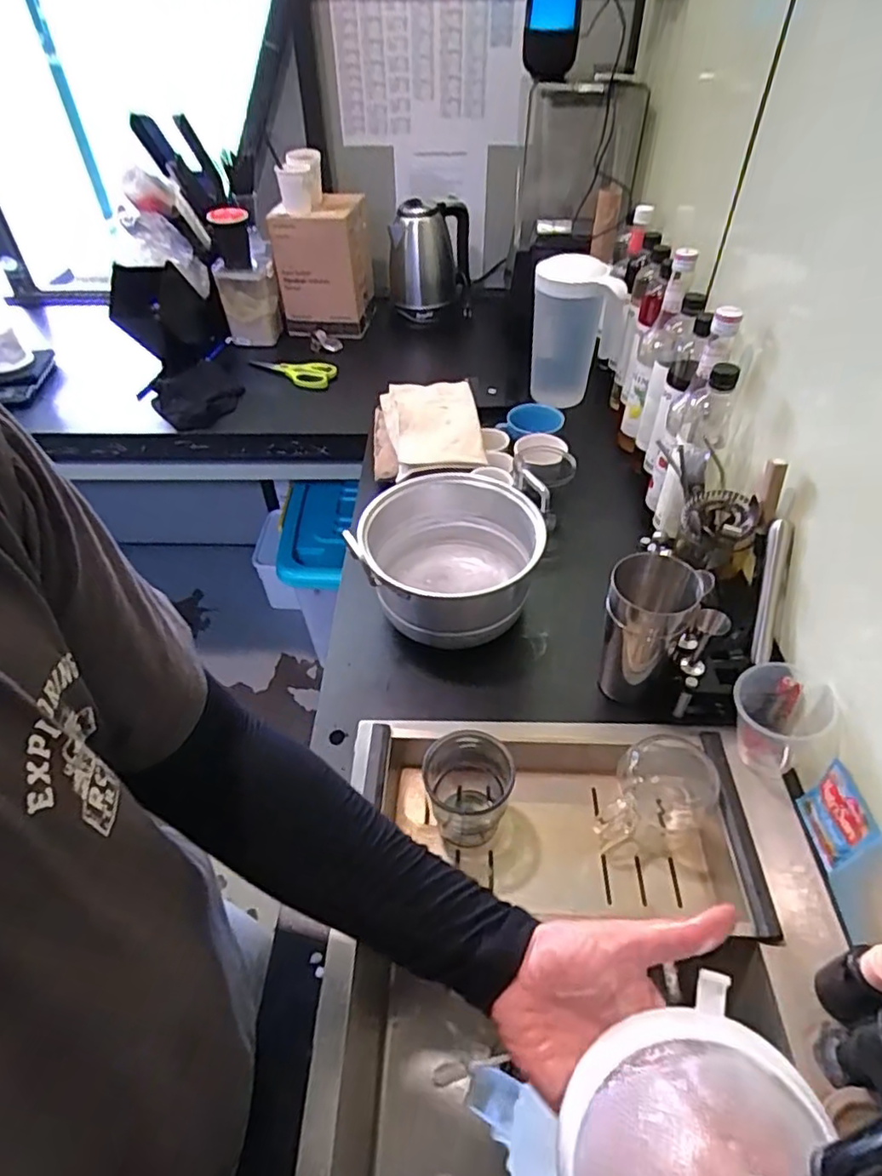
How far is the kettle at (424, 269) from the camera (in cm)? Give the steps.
Edges: (421, 199), (421, 325)
True size ≈ 27.6 cm
Apparent size = 325 - 199 = 126 px
Focal length ≈ 620 px
Distance = focal length × true size / apparent size = 620 × 27.6 / 126 = 135.8 cm
